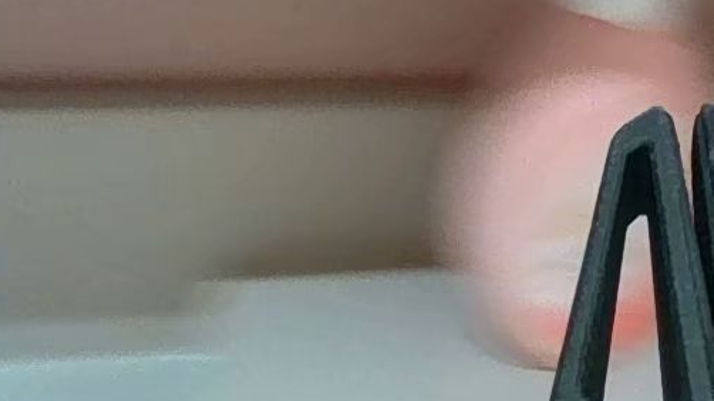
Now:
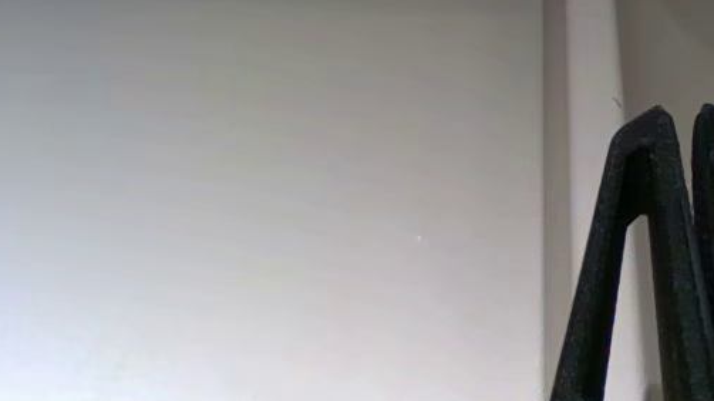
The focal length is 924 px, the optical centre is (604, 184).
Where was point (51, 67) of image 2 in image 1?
out of view
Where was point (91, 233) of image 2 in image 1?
out of view
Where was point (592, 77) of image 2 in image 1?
out of view
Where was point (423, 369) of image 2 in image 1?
out of view
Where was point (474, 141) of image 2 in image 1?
out of view
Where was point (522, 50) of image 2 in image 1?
out of view
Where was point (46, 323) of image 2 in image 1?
out of view
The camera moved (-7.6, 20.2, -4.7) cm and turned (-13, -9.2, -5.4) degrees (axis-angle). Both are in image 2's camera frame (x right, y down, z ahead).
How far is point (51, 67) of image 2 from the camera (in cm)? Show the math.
Match in image 1: out of view, so can't triangulate
Depth ≈ 33.6 cm
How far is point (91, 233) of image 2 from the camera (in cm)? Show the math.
Match in image 1: out of view, so can't triangulate
Depth ≈ 28.9 cm
